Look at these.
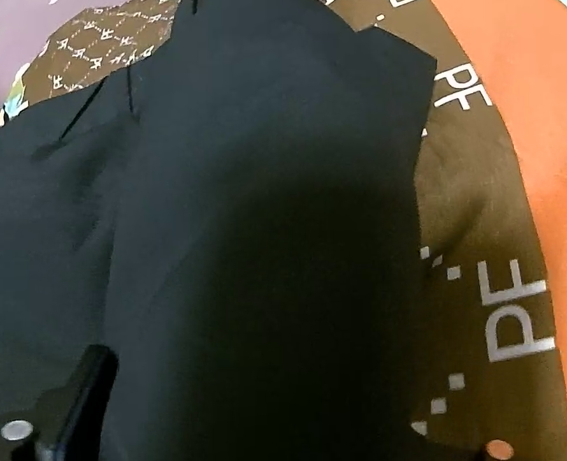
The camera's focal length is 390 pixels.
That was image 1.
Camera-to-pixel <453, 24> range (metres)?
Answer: 0.162 m
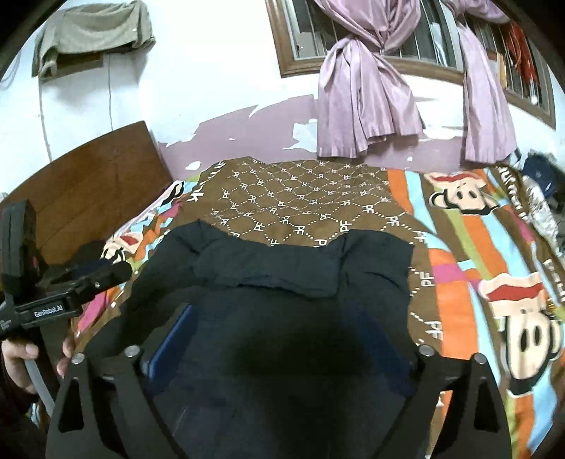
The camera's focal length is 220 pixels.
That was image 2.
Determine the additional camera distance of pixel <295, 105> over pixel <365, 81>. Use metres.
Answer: 0.233 m
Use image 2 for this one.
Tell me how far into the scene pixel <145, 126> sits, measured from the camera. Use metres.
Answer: 0.920 m
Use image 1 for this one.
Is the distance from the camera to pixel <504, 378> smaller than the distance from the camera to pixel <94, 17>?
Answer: Yes
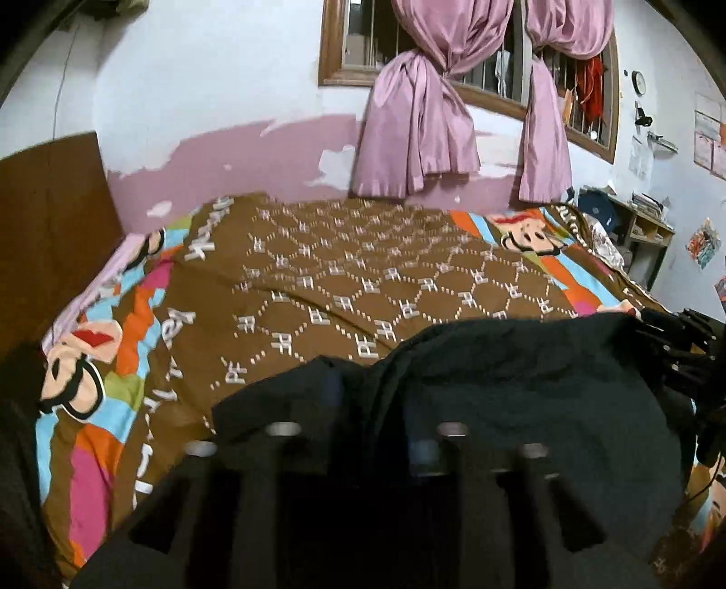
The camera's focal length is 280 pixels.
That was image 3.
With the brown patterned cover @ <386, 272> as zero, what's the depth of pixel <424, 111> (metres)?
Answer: 0.236 m
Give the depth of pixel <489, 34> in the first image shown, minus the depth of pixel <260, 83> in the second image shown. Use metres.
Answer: -0.617 m
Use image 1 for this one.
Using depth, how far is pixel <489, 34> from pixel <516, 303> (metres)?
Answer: 0.128 m
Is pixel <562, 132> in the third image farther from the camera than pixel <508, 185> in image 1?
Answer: Yes
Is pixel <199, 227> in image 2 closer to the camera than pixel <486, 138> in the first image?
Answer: No
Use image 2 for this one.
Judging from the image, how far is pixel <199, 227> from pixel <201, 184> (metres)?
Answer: 0.452 m
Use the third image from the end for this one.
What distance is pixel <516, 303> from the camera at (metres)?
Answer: 0.092 m
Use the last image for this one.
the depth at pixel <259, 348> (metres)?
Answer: 0.297 m
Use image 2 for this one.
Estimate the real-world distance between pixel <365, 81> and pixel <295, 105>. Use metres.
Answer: 0.336 m
